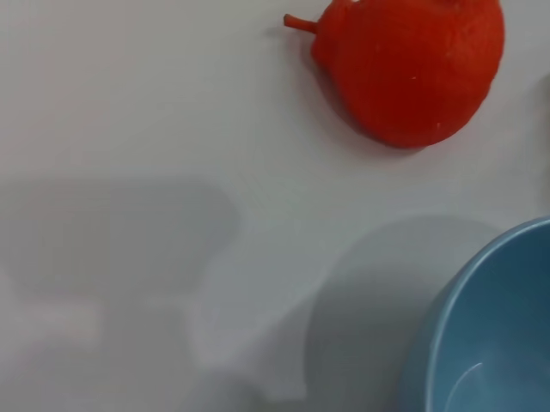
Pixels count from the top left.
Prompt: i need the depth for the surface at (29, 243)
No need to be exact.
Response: approximately 9 in

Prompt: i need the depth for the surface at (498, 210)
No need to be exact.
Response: approximately 11 in

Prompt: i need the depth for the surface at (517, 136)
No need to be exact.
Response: approximately 11 in

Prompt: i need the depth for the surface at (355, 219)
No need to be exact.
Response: approximately 10 in

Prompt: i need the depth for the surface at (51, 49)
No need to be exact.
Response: approximately 10 in

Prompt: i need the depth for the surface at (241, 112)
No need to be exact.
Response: approximately 10 in

